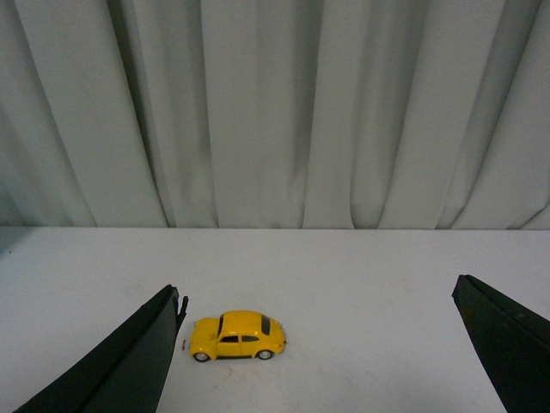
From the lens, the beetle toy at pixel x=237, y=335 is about 329 millimeters away.
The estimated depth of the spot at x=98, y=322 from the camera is 422 millimeters.
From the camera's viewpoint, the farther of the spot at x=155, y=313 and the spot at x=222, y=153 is the spot at x=222, y=153.
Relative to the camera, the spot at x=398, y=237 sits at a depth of 566 millimeters.
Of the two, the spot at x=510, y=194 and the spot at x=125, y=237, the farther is the spot at x=125, y=237.
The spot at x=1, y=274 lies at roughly 498 millimeters from the camera.
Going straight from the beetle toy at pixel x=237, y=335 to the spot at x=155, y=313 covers 262 millimeters.
